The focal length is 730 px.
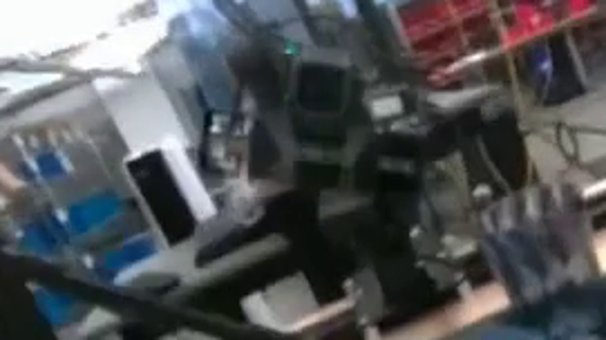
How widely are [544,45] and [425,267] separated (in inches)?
167.97

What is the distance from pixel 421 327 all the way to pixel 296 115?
0.255 metres

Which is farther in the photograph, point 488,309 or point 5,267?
point 5,267

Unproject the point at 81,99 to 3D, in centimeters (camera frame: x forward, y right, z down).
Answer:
(427.7, -115.8, -36.3)

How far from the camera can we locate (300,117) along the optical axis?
0.624m

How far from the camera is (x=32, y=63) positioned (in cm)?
425.5

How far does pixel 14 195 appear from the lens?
14.124 feet

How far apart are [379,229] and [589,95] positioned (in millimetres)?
4503

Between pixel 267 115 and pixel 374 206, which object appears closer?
pixel 267 115

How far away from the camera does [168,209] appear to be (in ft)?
6.698

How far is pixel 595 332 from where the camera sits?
1.679 feet

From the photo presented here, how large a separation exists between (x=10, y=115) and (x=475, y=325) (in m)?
4.046

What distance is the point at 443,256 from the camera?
2.553ft

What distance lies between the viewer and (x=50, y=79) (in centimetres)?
426.3

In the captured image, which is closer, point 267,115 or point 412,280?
point 267,115

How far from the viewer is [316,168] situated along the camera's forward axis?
60.5 cm

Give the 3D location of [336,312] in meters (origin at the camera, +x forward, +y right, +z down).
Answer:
(0.908, 0.044, 0.179)

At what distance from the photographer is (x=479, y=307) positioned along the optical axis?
2.240 feet

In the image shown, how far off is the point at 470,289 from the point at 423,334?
8.6 cm

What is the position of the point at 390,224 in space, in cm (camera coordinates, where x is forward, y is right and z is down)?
(74.9, 9.2, 5.7)

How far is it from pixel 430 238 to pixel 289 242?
1.714 ft
